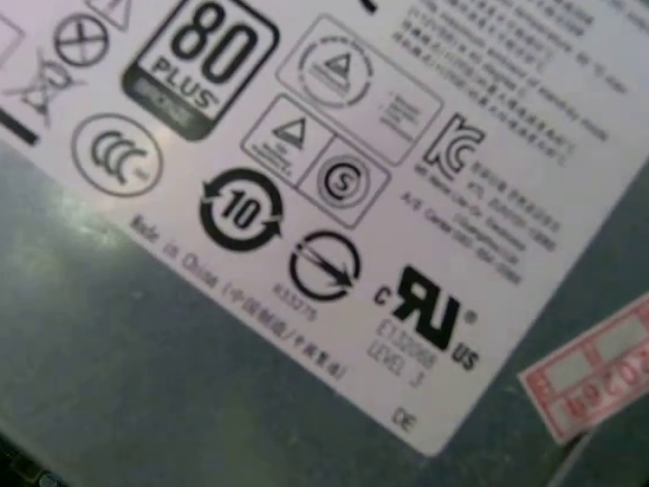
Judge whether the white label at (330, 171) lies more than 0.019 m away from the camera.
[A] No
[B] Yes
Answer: B
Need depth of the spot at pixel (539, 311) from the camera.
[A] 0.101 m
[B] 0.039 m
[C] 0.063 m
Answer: B
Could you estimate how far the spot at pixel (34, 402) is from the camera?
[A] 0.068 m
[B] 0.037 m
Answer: B
